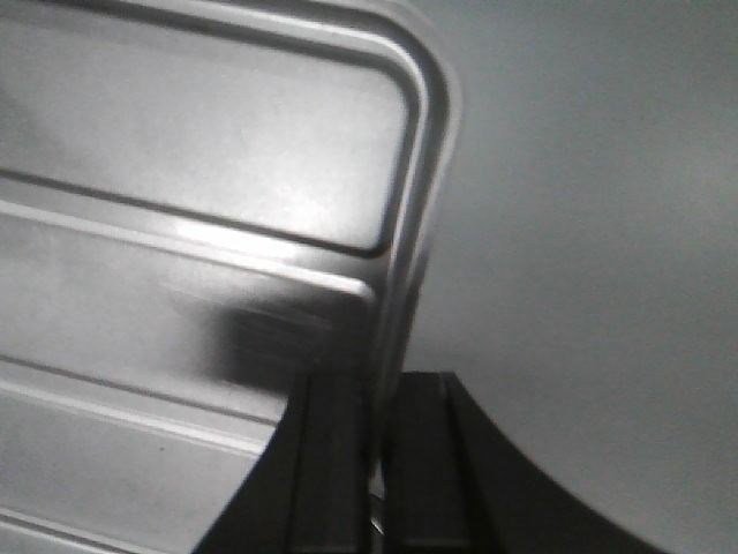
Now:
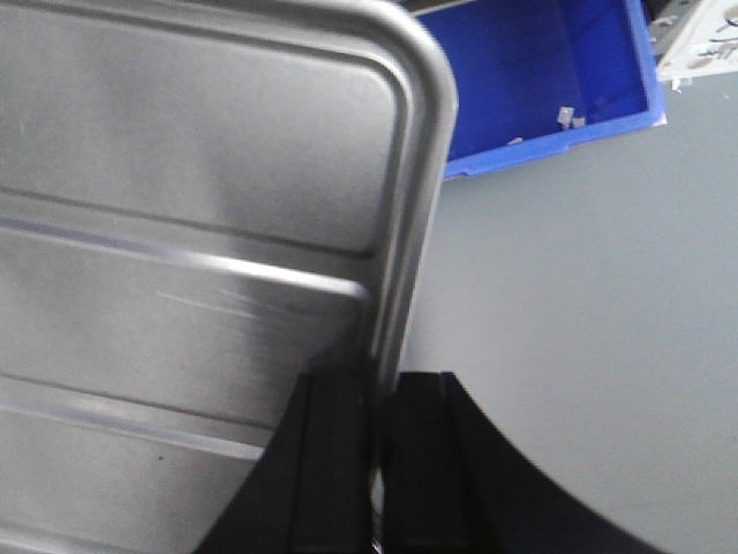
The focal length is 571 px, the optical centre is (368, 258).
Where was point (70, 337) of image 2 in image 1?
[77, 320]
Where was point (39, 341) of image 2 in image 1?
[47, 323]
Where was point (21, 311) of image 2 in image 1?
[29, 293]
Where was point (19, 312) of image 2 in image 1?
[27, 294]
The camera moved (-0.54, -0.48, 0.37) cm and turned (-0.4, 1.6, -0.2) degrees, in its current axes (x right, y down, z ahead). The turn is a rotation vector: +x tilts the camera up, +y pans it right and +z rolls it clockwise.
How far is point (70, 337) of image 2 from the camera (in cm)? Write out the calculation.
Same point in image 1: (77, 320)
Lens distortion: small
Without the rotation = (77, 320) rotated by (0.4, -1.6, 0.2) degrees = (57, 316)
Shift in y = 316 - 337 = -21 px
Pixels from centre = 316 - 258 = 58 px
Depth = (focal length × move down - pixels from centre × move ahead) / shift = (571 × (-0.48) - 58 × 0.37) / (-21) = (-274.08 - 21.46) / (-21) = -295.54 / (-21) = 14.1 cm
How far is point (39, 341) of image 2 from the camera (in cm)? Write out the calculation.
Same point in image 1: (47, 323)
Lens distortion: small
Without the rotation = (47, 323) rotated by (0.4, -1.6, 0.2) degrees = (26, 319)
Shift in y = 319 - 341 = -22 px
Pixels from centre = 319 - 258 = 61 px
Depth = (focal length × move down - pixels from centre × move ahead) / shift = (571 × (-0.48) - 61 × 0.37) / (-22) = (-274.08 - 22.57) / (-22) = -296.65 / (-22) = 13.5 cm
